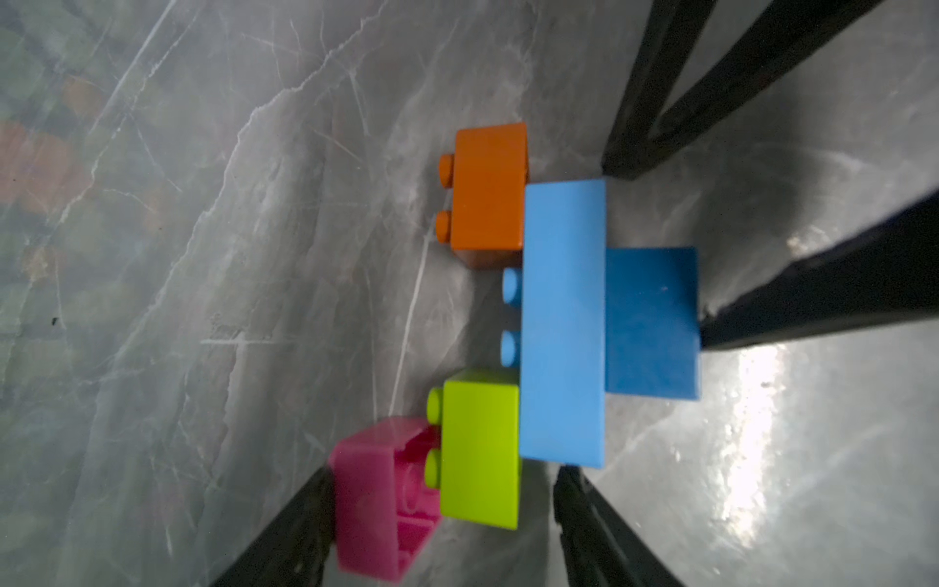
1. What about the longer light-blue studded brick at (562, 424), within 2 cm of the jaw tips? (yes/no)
No.
